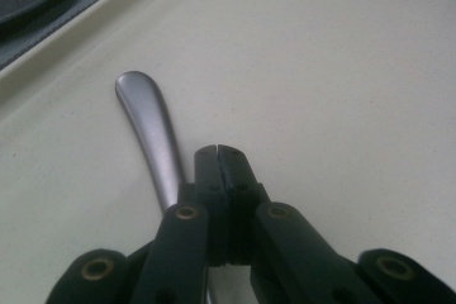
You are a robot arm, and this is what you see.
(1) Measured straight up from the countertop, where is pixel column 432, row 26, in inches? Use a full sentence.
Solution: Relative to the countertop, the height of pixel column 432, row 26 is 0.0 inches.
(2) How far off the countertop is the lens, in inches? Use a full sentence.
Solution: The lens's height over the countertop is 4.3 inches.
